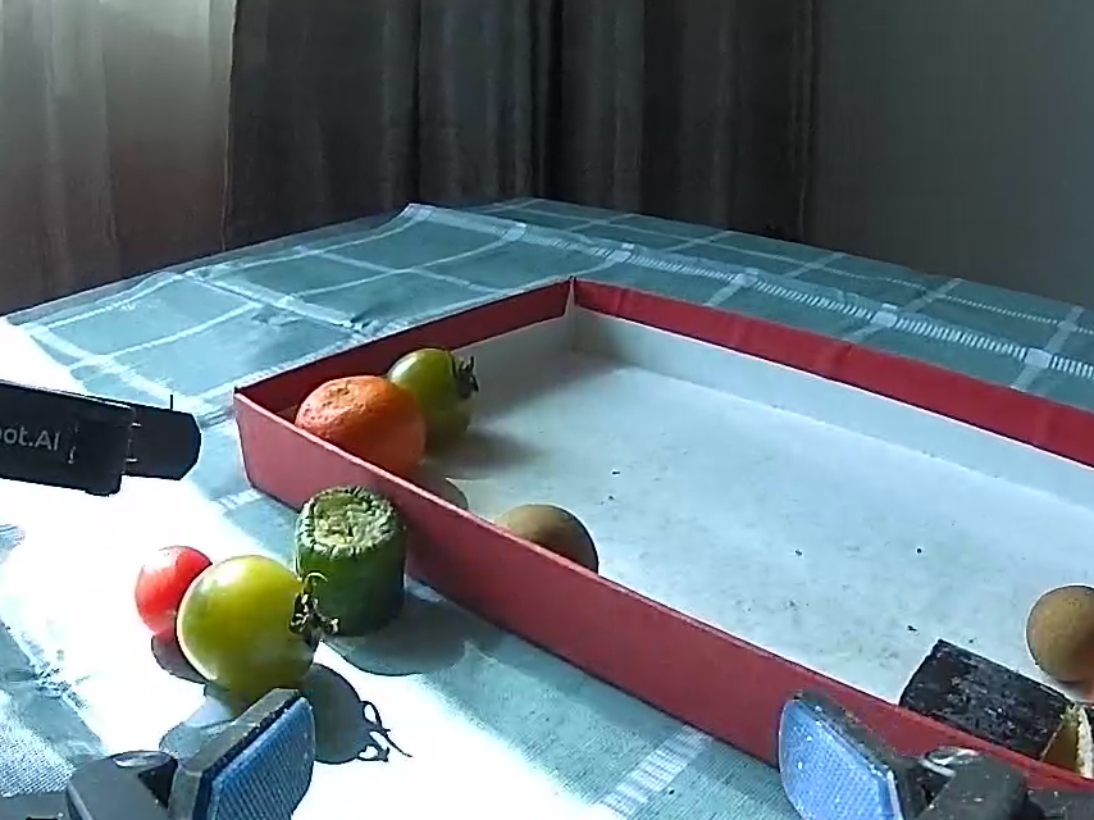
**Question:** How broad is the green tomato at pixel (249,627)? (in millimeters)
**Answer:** 34 mm.

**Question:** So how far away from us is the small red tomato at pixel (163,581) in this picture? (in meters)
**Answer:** 0.237 m.

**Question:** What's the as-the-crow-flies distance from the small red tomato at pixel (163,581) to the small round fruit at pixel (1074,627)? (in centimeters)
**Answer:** 23.7 cm.

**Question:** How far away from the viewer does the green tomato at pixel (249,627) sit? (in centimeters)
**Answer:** 21.5 cm.

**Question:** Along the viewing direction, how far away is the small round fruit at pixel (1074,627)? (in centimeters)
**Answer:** 21.8 cm.

